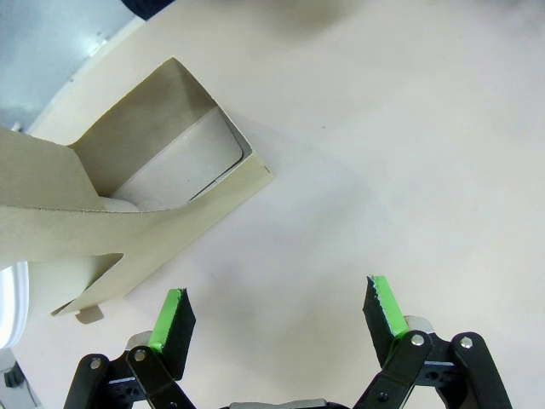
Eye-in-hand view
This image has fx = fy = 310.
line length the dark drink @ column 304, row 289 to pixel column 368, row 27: Not in the image.
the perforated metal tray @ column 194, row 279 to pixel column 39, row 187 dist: No perforated metal tray in this image.
farther of pixel column 91, row 49 and pixel column 37, row 23: Pixel column 91, row 49.
pixel of the cardboard carrier: column 128, row 230
